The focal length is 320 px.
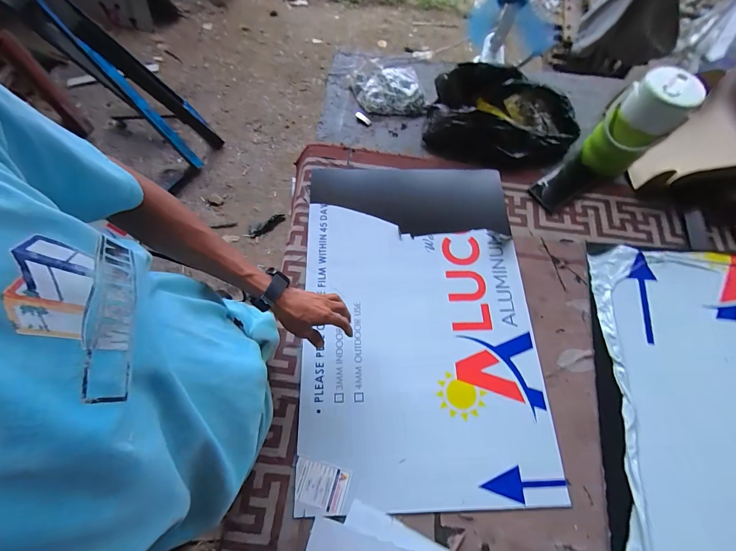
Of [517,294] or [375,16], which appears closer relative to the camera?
[517,294]

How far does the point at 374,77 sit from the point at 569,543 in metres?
1.066

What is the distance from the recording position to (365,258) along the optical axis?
0.684m

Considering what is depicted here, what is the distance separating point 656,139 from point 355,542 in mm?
931

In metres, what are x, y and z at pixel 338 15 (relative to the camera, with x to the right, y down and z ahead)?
(-0.208, -1.851, 2.299)

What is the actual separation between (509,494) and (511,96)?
33.51 inches

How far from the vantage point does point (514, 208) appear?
0.749 m

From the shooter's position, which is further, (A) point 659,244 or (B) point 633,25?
(B) point 633,25

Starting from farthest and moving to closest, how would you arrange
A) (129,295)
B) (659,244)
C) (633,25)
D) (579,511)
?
(633,25), (659,244), (579,511), (129,295)

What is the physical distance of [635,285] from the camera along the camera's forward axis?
0.671 metres

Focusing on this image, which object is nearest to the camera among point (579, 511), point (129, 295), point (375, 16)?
point (129, 295)

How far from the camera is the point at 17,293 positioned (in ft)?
0.497

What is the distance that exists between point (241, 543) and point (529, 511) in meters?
0.460

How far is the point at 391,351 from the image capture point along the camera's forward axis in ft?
2.024

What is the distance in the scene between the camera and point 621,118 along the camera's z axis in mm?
679

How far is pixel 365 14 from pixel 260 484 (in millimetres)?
2727

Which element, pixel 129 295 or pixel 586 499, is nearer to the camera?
pixel 129 295

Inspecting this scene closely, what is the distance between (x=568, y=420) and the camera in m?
0.584

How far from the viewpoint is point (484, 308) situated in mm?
655

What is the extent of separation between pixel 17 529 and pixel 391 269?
1.921 feet

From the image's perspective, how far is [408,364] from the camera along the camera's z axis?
608 mm

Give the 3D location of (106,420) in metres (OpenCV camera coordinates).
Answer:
(-0.143, 0.079, 0.177)

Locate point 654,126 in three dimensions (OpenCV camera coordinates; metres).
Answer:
(0.584, -0.304, 0.657)
